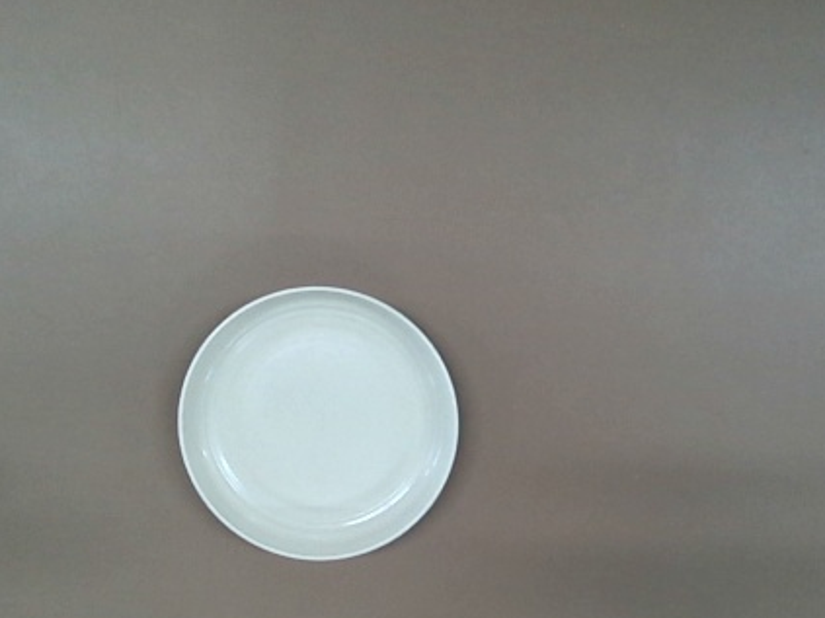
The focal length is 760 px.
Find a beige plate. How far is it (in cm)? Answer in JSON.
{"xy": [316, 422], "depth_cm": 55.4}
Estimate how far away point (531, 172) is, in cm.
53.3
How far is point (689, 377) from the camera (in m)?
0.559
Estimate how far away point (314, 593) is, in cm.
57.9
